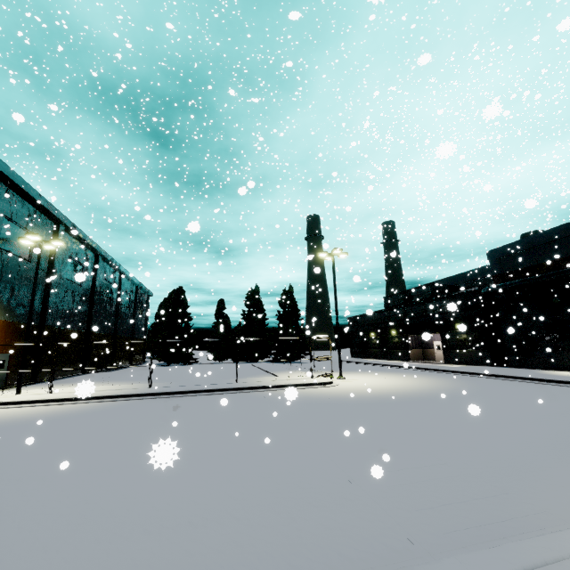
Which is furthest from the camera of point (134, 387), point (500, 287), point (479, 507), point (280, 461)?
point (500, 287)

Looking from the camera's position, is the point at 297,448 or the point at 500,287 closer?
the point at 297,448

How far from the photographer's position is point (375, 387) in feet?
57.2

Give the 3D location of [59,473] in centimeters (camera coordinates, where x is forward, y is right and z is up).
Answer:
(635, -503, -420)

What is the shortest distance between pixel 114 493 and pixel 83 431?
5.75 meters

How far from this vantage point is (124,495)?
529 cm

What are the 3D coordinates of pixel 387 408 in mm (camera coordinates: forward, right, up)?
(11797, 4258, -5106)

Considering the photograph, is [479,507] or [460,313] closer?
[479,507]

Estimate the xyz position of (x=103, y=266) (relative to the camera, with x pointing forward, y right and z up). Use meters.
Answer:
(40.75, -25.91, 2.61)

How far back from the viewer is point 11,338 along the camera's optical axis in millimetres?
22641

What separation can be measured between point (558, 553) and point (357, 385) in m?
16.2

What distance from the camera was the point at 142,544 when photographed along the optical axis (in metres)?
3.92

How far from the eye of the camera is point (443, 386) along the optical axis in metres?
17.0

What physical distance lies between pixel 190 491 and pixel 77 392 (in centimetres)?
437

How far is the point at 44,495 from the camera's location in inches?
211

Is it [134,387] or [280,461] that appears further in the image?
[134,387]

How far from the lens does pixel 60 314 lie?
29672 mm

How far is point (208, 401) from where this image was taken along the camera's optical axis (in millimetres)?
14617

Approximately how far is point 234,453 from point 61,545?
3.82 m

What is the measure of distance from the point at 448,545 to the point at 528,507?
6.25ft

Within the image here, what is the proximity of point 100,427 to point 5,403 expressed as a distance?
9106 mm

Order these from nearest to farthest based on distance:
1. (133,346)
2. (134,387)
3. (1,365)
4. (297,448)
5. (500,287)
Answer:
(297,448), (134,387), (1,365), (500,287), (133,346)

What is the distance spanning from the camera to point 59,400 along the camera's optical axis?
15.2m
